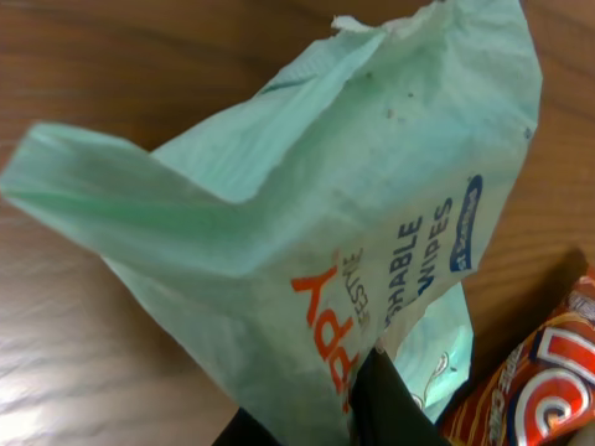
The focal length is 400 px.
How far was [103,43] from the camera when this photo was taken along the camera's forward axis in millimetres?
90

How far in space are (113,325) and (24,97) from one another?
0.06 meters

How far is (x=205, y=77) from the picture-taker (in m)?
0.10

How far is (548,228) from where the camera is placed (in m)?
0.15

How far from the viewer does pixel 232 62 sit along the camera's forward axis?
3.95 inches

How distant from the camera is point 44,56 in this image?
87 mm

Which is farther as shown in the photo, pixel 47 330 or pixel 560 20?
pixel 560 20

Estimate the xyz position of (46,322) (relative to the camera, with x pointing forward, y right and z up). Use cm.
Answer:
(9.6, -5.9, -2.3)

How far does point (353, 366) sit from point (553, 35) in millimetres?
138

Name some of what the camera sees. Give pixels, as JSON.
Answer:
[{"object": "mint-green wipes pack", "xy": [293, 212]}]

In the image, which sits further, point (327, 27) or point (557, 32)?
point (557, 32)

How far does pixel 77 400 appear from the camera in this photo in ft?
0.33

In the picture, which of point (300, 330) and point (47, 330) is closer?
point (300, 330)

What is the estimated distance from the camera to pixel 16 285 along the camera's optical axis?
93mm

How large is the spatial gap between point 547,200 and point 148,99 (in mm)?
144

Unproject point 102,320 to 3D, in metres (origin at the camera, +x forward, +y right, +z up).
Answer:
(0.101, -0.048, -0.024)

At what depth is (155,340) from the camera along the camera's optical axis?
0.11 metres

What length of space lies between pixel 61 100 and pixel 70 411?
75 millimetres
